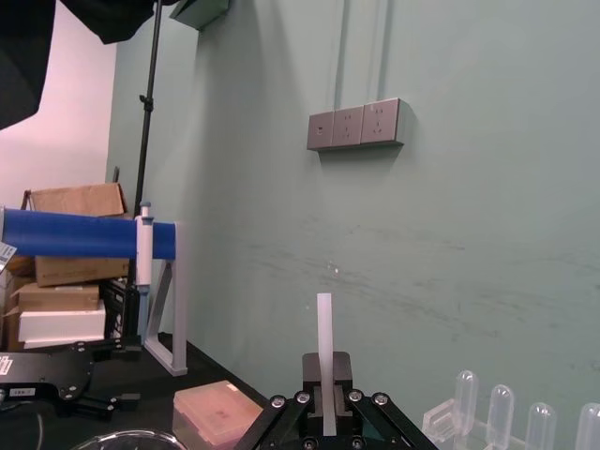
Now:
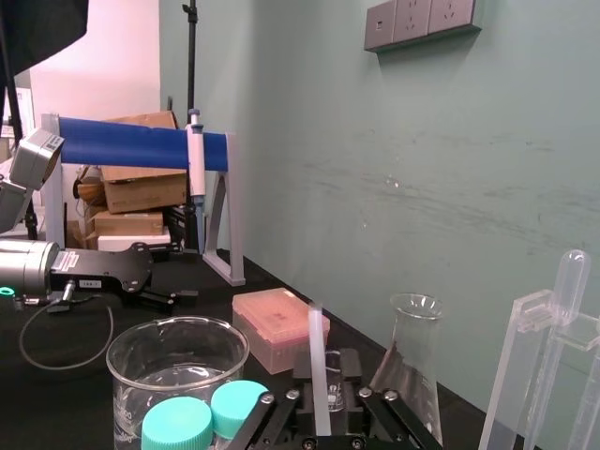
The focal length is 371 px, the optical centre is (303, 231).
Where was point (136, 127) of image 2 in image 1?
[85, 217]
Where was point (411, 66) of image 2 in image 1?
[347, 166]
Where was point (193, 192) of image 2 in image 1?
[139, 281]
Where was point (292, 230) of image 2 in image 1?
[236, 309]
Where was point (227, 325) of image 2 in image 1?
[173, 439]
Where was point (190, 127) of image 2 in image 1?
[141, 218]
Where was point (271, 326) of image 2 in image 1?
[213, 427]
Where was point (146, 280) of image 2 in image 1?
[85, 385]
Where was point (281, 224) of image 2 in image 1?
[225, 302]
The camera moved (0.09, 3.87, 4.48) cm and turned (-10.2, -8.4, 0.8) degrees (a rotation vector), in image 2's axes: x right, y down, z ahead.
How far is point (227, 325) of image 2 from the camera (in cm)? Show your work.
Same point in image 1: (173, 439)
Lens distortion: small
Corrected for the turn = (173, 439) rotated by (10.2, 8.4, -0.8) degrees = (241, 355)
Parallax in y = 355 - 325 = 30 px
Pixels from centre = 355 - 231 = 124 px
Depth = (focal length · move down - pixels from centre · move ahead) / parallax = (371 · 3.87 - 124 · 4.48) / 30 = (1435.77 - 555.52) / 30 = 880.25 / 30 = 29.3 cm
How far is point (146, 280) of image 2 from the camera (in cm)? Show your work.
Same point in image 1: (85, 385)
Lens distortion: small
Corrected for the turn = (85, 385) rotated by (10.2, 8.4, -0.8) degrees = (163, 307)
Parallax in y = 307 - 280 = 27 px
Pixels from centre = 307 - 231 = 76 px
Depth = (focal length · move down - pixels from centre · move ahead) / parallax = (371 · 3.87 - 76 · 4.48) / 27 = (1435.77 - 340.48) / 27 = 1095.29 / 27 = 40.6 cm
